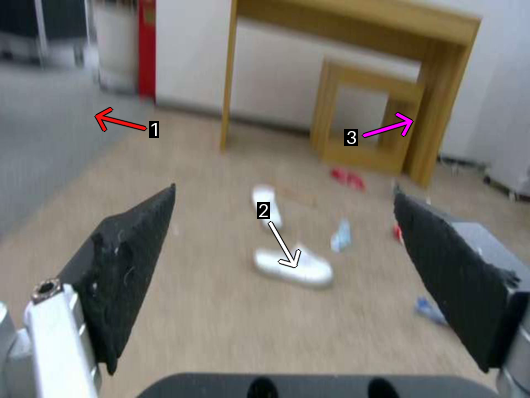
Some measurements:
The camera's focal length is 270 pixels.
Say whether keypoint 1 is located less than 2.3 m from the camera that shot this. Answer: Yes
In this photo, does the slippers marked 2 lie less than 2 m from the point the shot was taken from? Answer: Yes
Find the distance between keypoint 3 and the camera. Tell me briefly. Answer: The camera depth at keypoint 3 is 1.78 m.
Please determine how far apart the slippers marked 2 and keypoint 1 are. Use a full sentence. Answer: The actual distance between the slippers marked 2 and keypoint 1 is close to 1.52 m.
